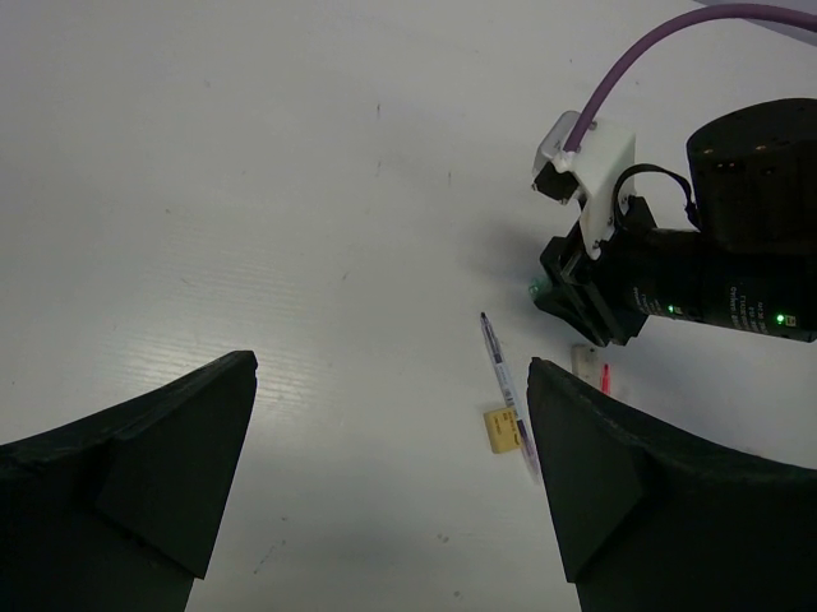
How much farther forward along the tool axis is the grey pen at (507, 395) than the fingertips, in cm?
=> 12.4
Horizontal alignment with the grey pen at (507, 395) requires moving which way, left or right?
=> right
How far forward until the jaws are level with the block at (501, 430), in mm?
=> 95
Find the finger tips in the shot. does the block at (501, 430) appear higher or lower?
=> lower
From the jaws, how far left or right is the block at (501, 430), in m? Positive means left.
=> -0.077
